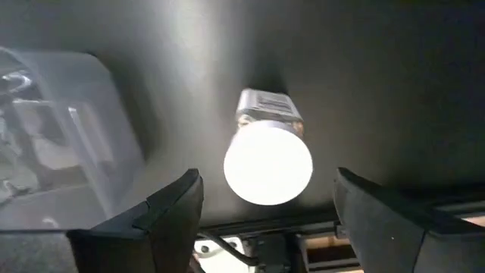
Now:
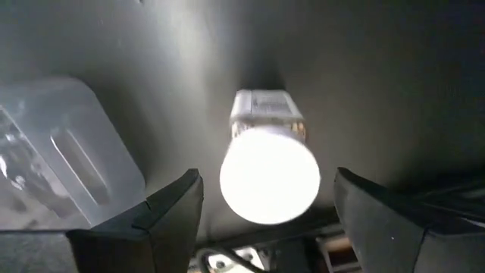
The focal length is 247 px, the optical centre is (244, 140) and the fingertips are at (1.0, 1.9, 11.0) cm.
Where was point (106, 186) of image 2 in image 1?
[112, 159]
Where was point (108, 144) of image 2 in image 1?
[117, 122]
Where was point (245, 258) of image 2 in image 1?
[231, 245]
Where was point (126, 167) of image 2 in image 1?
[130, 145]
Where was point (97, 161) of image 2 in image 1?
[105, 137]
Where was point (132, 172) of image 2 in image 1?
[135, 151]
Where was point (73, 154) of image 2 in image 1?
[90, 127]
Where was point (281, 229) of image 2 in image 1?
[267, 221]
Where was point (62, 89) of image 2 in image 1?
[81, 64]
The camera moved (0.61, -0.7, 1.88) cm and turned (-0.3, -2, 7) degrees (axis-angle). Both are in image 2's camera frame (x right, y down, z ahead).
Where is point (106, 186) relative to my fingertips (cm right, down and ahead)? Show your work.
Match in image 1: (112, 159)
Lens distortion: small
With the camera's turn undone = (112, 159) rotated by (0.3, 2, -7) degrees = (126, 173)
Parallax in x = 126 - 106 = 20 px
Pixels from centre = 126 - 244 = -118 px
Depth = (focal length × move right - pixels from centre × move ahead) / parallax = (247 × 0.61 - (-118) × 1.88) / 20 = (150.67 - (-221.84)) / 20 = 372.51 / 20 = 18.6 cm
Right of the camera = (x - centre x) × depth / focal length = (106 - 244) × 18.6 / 247 = -10.4 cm
Down from the camera = (y - centre y) × depth / focal length = (186 - 140) × 18.6 / 247 = 3.5 cm
From the fingertips = (right, down, depth) - fingertips = (-10.4, 3.5, 18.6) - (1.0, 1.9, 11.0) = (-11.4, 1.6, 7.6) cm
If I closed now, would that point be between the fingertips? no
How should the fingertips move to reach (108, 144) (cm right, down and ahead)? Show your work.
Match in image 1: (117, 122)
Lens distortion: small
With the camera's turn undone = (117, 122) rotated by (0.3, 2, -7) degrees = (126, 136)
Parallax in x = 126 - 108 = 18 px
Pixels from centre = 126 - 244 = -118 px
Depth = (focal length × move right - pixels from centre × move ahead) / parallax = (247 × 0.61 - (-118) × 1.88) / 18 = (150.67 - (-221.84)) / 18 = 372.51 / 18 = 20.7 cm
Right of the camera = (x - centre x) × depth / focal length = (108 - 244) × 20.7 / 247 = -11.4 cm
Down from the camera = (y - centre y) × depth / focal length = (144 - 140) × 20.7 / 247 = 0.3 cm
From the fingertips = (right, down, depth) - fingertips = (-11.4, 0.3, 20.7) - (1.0, 1.9, 11.0) = (-12.4, -1.6, 9.7) cm
If I closed now, would that point be between the fingertips? no
